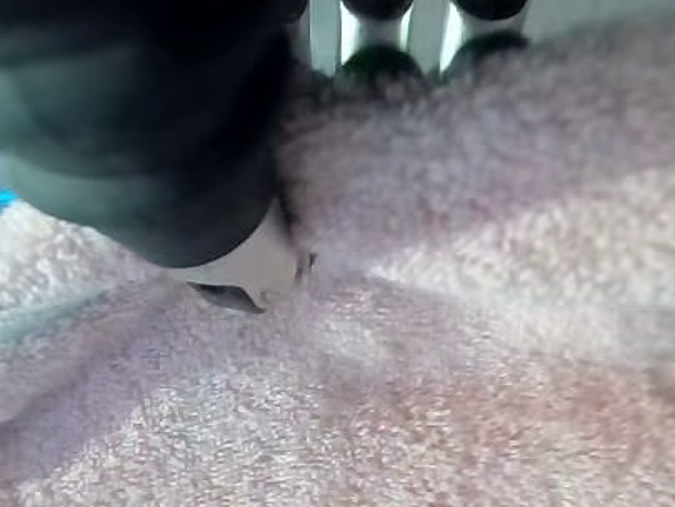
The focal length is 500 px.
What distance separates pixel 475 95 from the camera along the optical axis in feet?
0.30

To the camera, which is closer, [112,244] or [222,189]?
[222,189]

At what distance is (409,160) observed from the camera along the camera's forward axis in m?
0.09

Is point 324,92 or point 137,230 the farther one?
point 324,92

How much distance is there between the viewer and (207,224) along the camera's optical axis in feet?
0.24

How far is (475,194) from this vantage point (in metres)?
0.10

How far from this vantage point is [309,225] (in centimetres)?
10.2

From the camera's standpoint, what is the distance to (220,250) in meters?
0.08

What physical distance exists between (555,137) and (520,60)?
1.6cm

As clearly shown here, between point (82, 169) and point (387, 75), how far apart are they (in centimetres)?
5.8

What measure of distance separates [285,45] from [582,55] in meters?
0.05

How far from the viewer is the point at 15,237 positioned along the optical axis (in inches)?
3.56

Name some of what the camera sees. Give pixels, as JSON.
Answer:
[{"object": "cloth", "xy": [440, 411]}]

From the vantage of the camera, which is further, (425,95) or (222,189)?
(425,95)

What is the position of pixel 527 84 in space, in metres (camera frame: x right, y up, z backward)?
(0.034, 0.030, -0.093)

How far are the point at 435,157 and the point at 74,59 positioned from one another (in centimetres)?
6.7

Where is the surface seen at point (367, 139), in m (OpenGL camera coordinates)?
(0.005, 0.021, -0.092)

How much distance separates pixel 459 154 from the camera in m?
0.10
